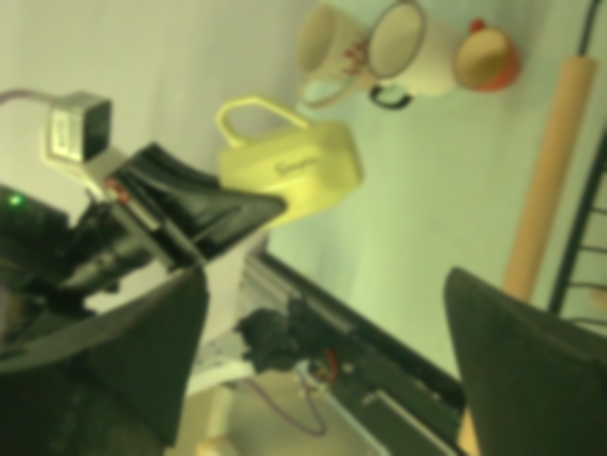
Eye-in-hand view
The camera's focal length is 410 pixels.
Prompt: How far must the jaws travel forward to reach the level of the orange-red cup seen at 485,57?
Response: Close to 36.4 cm.

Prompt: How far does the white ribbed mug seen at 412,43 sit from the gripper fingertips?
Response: That's about 41.3 cm.

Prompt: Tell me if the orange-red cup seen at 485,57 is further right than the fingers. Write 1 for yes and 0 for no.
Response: 1

